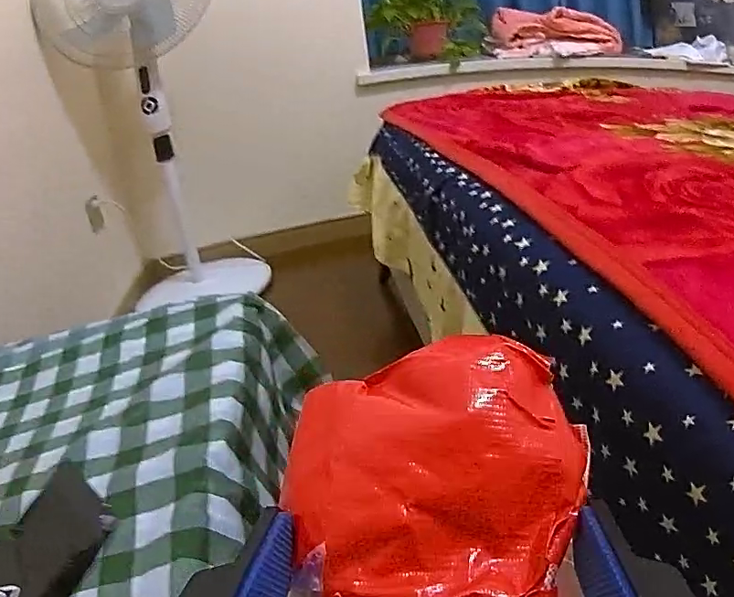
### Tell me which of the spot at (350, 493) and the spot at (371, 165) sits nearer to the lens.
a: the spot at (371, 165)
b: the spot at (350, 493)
b

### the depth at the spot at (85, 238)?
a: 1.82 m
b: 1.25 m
b

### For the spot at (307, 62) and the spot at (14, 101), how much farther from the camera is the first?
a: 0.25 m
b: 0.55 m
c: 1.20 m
b

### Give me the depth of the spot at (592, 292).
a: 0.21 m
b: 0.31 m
b

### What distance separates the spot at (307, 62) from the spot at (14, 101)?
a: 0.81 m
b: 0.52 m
a

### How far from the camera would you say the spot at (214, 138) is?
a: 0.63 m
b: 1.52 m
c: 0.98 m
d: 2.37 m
b

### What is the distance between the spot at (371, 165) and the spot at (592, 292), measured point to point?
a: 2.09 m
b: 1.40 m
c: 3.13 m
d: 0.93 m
d

